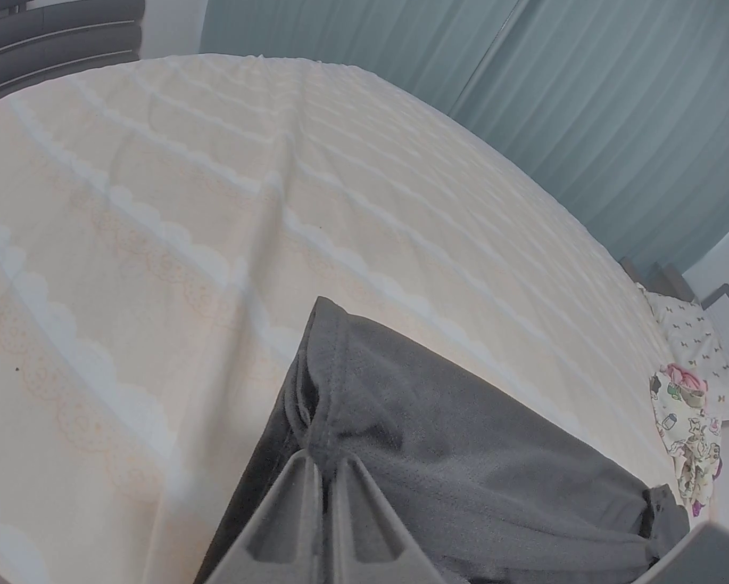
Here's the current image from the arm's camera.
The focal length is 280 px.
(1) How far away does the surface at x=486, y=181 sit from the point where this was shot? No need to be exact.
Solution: 52cm
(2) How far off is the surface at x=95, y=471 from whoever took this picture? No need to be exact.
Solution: 6cm
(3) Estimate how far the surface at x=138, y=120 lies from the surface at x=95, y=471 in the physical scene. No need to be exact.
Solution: 29cm
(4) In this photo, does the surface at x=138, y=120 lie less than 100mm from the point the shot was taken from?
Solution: No
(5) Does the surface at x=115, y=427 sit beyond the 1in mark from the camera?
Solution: Yes
